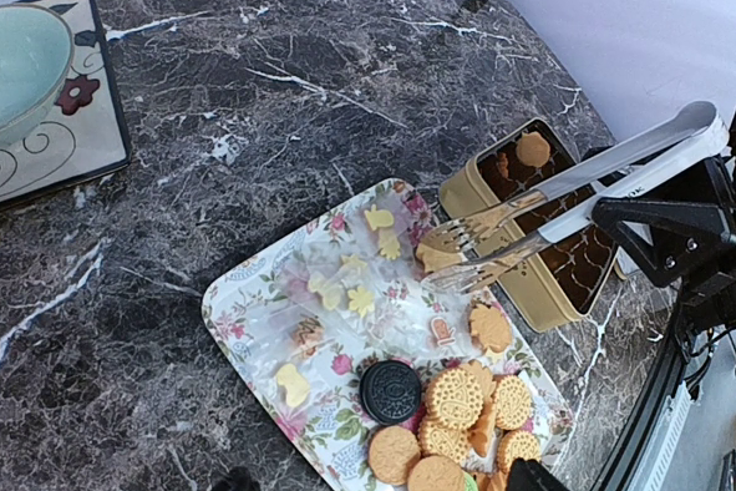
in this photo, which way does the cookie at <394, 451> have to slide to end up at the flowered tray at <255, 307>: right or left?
left

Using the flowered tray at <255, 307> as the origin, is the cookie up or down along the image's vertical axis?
down

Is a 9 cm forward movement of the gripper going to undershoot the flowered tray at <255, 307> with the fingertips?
yes

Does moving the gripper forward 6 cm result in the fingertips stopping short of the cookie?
yes

